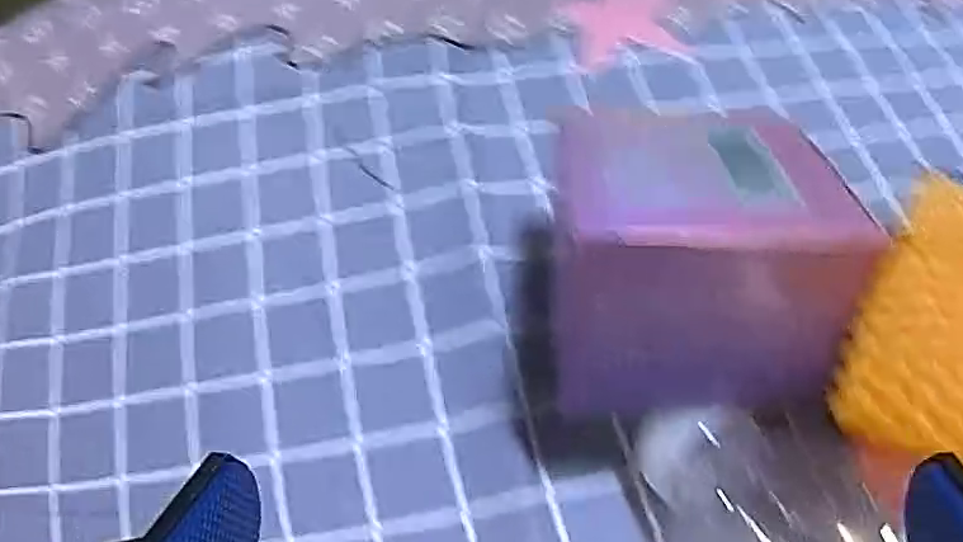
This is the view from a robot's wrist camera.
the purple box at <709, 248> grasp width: 0.08 metres
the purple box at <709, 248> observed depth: 0.18 metres
